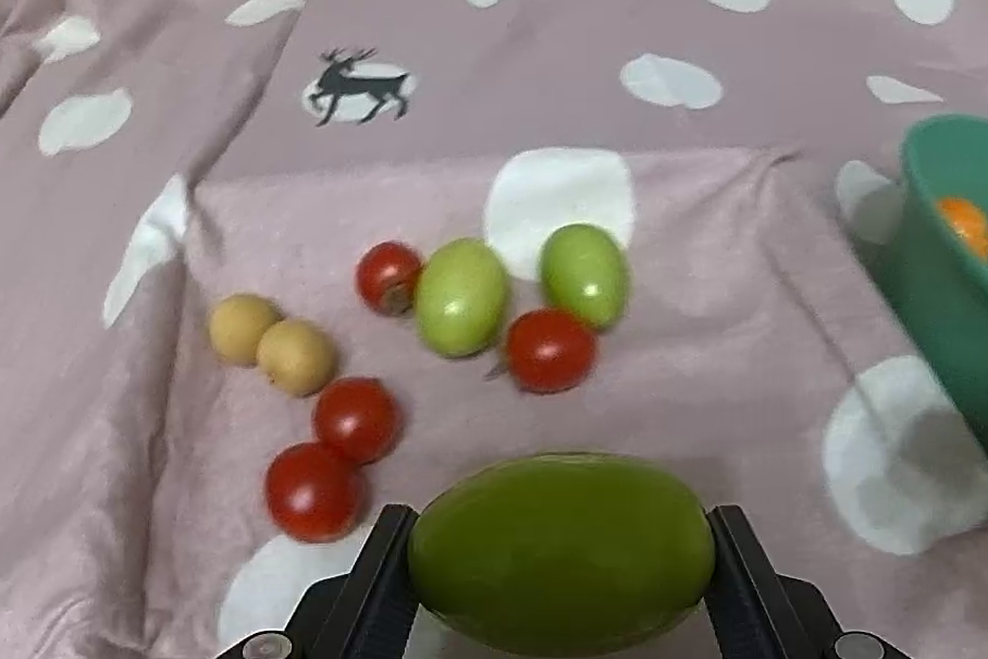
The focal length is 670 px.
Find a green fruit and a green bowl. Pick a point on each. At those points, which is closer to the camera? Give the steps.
Green fruit: at (560, 553), depth ≈ 9.5 cm
Green bowl: at (924, 264), depth ≈ 22.3 cm
Comparison: 9.5 < 22.3
Answer: green fruit
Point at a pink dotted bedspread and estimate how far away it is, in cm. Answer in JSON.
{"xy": [288, 27], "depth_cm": 42.9}
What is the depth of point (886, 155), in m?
0.380
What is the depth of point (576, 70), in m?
0.408
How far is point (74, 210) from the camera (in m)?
0.278
